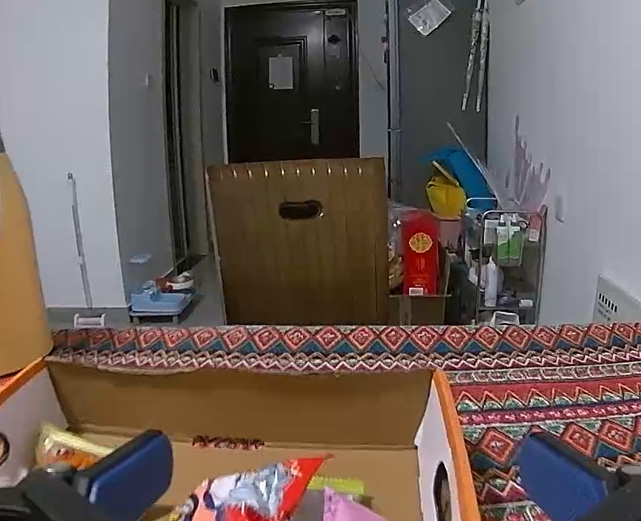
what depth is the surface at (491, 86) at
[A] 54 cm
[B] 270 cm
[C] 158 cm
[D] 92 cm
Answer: [B] 270 cm
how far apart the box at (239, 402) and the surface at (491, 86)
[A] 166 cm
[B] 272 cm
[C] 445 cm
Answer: [B] 272 cm
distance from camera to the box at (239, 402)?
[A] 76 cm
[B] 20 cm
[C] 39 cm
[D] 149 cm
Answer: [C] 39 cm
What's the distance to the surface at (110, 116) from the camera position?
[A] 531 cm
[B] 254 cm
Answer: [B] 254 cm
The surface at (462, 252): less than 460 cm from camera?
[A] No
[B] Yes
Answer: [B] Yes
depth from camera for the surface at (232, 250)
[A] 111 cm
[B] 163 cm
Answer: [A] 111 cm
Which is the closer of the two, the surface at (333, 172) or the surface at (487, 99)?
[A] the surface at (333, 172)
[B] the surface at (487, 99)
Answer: [A] the surface at (333, 172)
